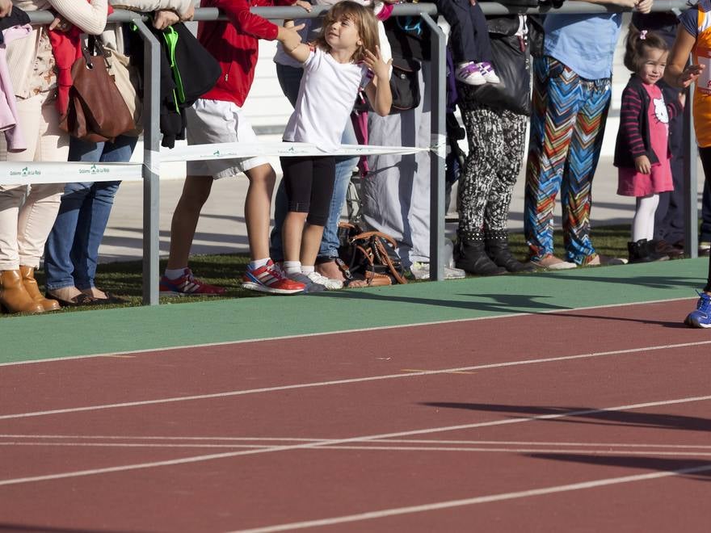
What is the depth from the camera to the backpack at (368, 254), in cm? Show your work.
Opposite edges: (338, 264), (400, 264)
True span across the view ≈ 29.1 cm
Span in pixels = 400 − 338 = 62 px
Focal length ≈ 4280 px
Distance = focal length × true span / span in pixels = 4280 × 29.1 / 62 = 2008.8 cm
